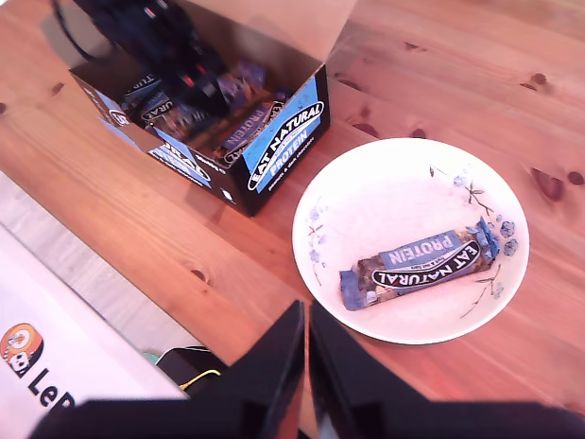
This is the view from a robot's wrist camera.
Guess how far the counter at pixel [576, 99] is from the lens. Roughly is fine.
The counter at pixel [576, 99] sits 44 cm from the camera.

distance from camera to the blue-wrapped bar at pixel [421, 265]? Roughly is fine.
The estimated depth of the blue-wrapped bar at pixel [421, 265] from the camera is 35 cm.

The blue-wrapped bar at pixel [421, 265] to the counter at pixel [576, 99], how far? Roughly is fine.
The direct distance between the blue-wrapped bar at pixel [421, 265] and the counter at pixel [576, 99] works out to 27 cm.

From where this photo was taken, how far away is pixel [351, 352]? Roughly is fine.
Along the camera's viewing axis, pixel [351, 352] is 10 cm out.

Pixel [455, 180] is how far from the camera? Roughly is fine.
Pixel [455, 180] is at a depth of 40 cm.

How far into the scene is pixel [283, 215], counting from the camera? Roughly is fine.
The z-distance from the camera to pixel [283, 215] is 43 cm.

